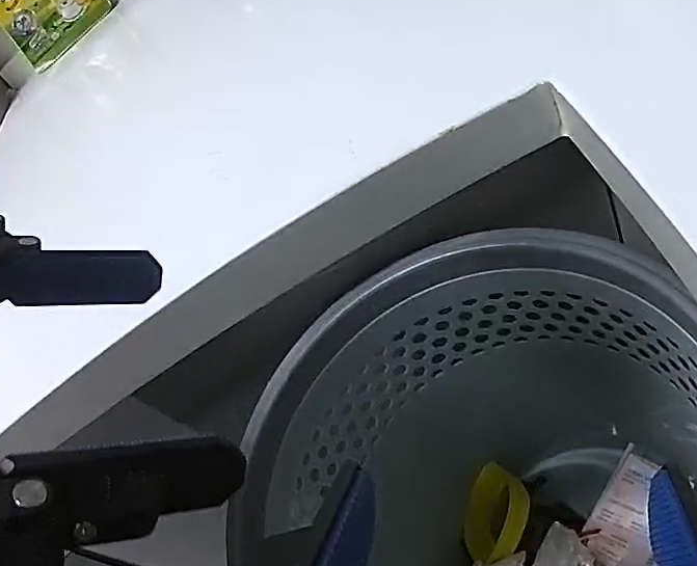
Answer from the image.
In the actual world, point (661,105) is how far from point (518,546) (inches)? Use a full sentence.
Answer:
From point (661,105) to point (518,546) it is 12.9 inches.
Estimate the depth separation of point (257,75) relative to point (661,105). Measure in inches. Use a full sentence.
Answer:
The front-to-back separation from point (661,105) back to point (257,75) is 6.6 inches.
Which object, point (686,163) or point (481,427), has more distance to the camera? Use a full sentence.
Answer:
Between point (686,163) and point (481,427), the more distant from the lens is point (481,427).
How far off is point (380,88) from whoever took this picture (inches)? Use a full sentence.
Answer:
The depth of point (380,88) is 12.6 inches.
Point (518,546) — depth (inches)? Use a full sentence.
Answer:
The z-distance from the camera to point (518,546) is 16.6 inches.
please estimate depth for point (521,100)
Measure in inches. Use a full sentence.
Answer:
Measured from the camera, point (521,100) is 10.7 inches away.
